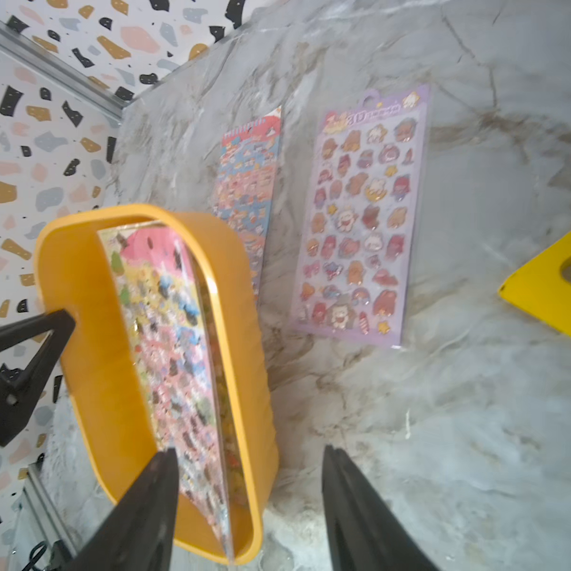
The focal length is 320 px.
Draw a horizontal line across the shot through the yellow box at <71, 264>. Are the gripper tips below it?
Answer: yes
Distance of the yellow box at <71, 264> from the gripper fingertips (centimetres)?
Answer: 21.2 centimetres
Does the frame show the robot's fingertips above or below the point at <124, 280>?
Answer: below
